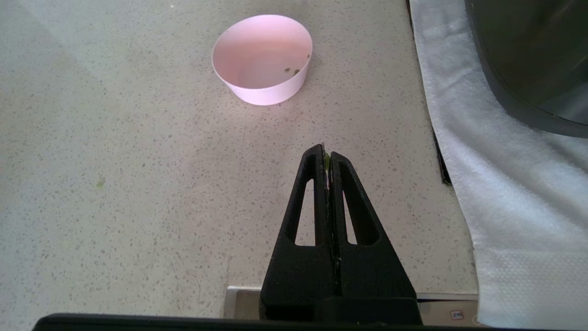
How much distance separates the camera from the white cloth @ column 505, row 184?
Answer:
0.285 m, roughly.
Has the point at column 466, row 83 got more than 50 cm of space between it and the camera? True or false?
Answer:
False
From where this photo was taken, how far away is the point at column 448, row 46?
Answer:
0.366 m.
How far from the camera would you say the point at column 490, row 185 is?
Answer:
It's roughly 0.288 m from the lens.
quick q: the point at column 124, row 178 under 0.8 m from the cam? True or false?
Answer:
True
